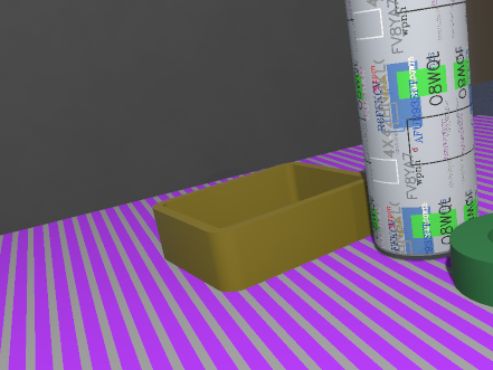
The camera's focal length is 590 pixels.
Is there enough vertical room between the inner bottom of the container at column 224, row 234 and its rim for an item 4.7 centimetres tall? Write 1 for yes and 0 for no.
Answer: 0
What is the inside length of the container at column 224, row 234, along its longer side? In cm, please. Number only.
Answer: 9.1
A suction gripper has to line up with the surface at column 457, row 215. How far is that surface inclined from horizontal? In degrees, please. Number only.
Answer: 90
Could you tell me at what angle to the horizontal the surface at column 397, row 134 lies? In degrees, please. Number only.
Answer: 90
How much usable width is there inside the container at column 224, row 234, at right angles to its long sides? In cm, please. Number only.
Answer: 7.4
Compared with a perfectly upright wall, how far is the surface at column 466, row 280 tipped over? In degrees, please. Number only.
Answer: 0
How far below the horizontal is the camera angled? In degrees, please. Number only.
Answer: 14
